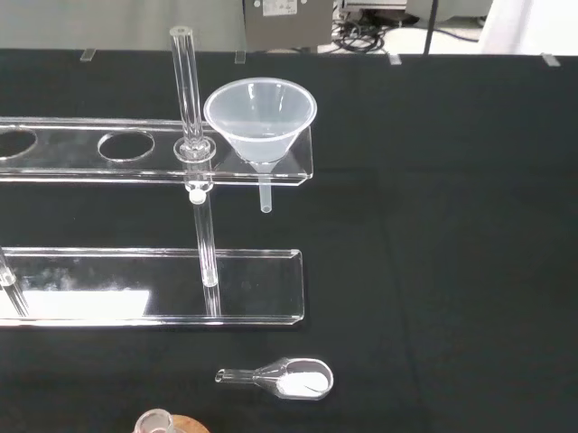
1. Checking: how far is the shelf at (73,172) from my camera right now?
Roughly 433mm
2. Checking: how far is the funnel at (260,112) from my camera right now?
Roughly 474mm
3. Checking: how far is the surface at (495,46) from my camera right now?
Roughly 1605mm
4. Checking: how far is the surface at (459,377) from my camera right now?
Roughly 523mm
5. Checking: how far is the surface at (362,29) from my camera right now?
Roughly 2356mm
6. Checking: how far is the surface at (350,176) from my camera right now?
Roughly 735mm
